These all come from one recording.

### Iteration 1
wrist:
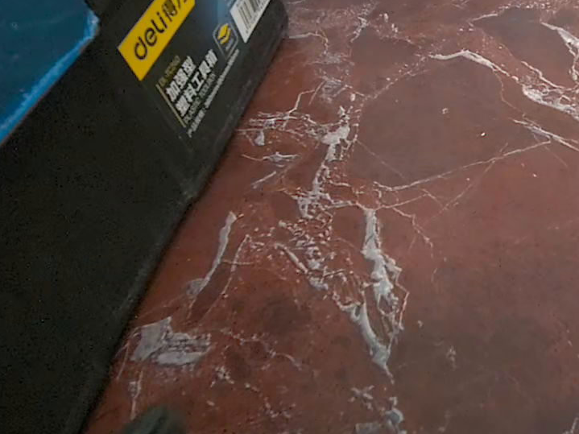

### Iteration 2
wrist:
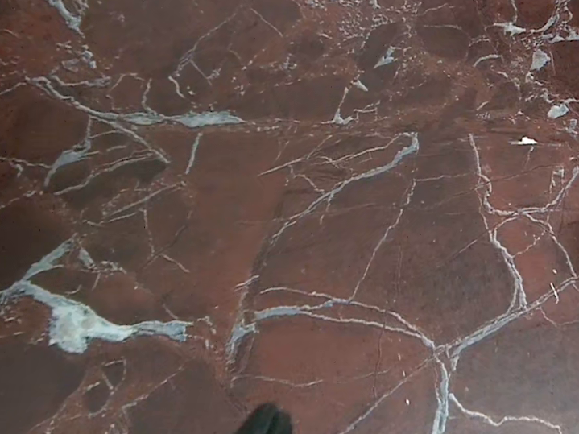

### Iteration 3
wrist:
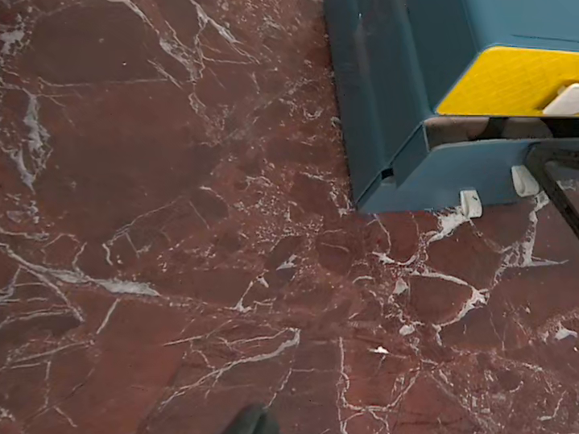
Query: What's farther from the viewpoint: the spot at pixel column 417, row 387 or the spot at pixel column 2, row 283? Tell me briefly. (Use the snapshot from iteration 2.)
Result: Looks like the spot at pixel column 2, row 283.
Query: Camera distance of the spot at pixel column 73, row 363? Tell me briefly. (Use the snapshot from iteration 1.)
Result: Looks like 21.6 cm.
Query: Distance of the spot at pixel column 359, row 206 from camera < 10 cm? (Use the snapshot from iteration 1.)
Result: No.
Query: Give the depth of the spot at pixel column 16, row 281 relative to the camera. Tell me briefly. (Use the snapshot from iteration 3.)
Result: 40.2 cm.
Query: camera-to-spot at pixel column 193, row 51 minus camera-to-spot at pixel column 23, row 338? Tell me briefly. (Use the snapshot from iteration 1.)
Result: Just about 5.7 cm.
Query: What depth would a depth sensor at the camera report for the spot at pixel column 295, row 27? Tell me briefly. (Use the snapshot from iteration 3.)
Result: 51.3 cm from the camera.
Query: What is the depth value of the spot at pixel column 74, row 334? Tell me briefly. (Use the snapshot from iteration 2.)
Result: 32.0 cm, roughly.
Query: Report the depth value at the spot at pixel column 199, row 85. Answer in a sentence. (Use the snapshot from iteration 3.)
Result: Its depth is about 47.2 cm.
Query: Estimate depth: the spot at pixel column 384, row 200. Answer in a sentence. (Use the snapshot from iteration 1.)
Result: Its depth is about 24.0 cm.
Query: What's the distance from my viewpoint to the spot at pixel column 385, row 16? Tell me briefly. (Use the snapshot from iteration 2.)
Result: Looks like 31.1 cm.
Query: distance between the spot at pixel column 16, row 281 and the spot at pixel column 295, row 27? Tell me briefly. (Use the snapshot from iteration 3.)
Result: Looks like 28.1 cm.
